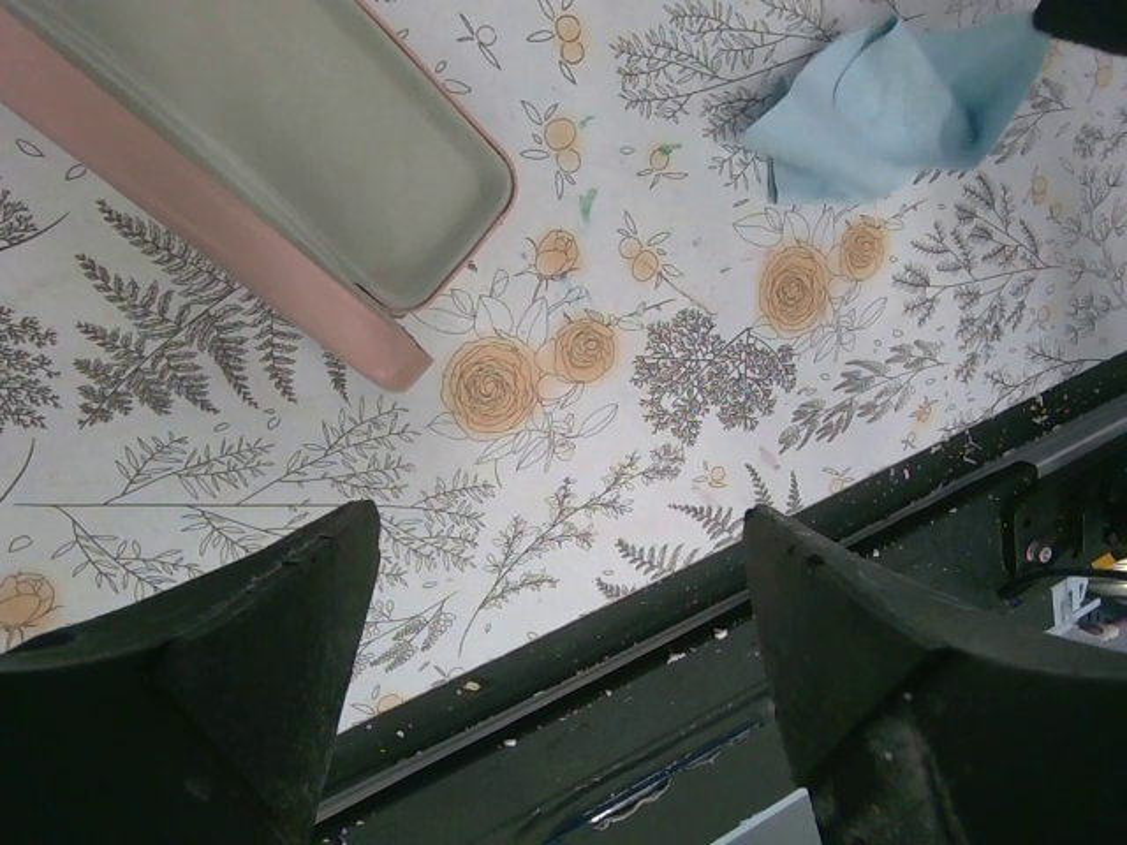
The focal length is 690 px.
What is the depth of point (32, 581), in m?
0.23
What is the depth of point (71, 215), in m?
0.21
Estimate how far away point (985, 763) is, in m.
0.06
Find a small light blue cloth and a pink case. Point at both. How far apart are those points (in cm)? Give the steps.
Small light blue cloth: pixel (893, 104), depth ≈ 28.8 cm
Pink case: pixel (44, 88), depth ≈ 13.4 cm
Difference in the image plane ≈ 25.2 cm
Depth difference = 28.8 - 13.4 = 15.4 cm
Distance = sqrt(difference in the image plane^2 + depth difference^2) = sqrt(25.2^2 + 15.4^2) = 29.5 cm
